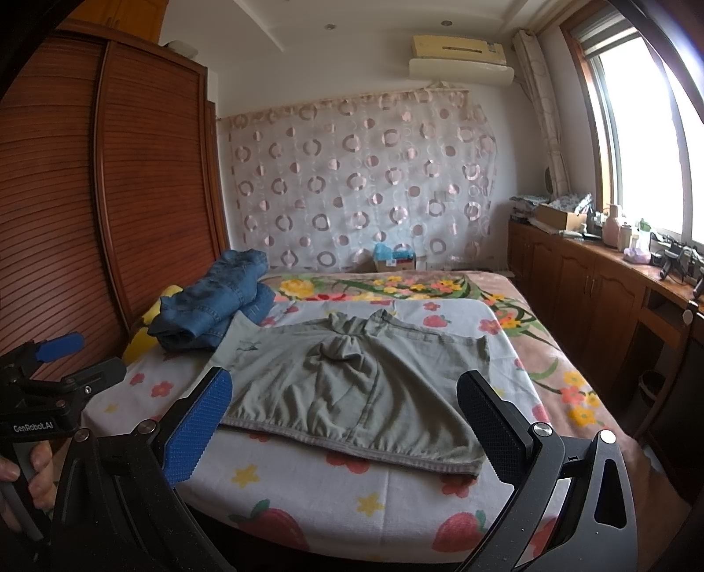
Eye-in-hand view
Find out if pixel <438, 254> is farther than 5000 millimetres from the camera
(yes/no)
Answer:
No.
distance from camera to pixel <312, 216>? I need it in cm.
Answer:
Depth: 217.8 centimetres.
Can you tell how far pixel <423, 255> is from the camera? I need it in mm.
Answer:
Looks like 2153 millimetres.
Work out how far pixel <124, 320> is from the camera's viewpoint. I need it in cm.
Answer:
About 74.9 centimetres.
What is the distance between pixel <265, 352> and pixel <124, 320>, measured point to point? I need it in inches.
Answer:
About 29.3 inches.
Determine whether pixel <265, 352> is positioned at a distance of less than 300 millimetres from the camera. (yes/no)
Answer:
No.
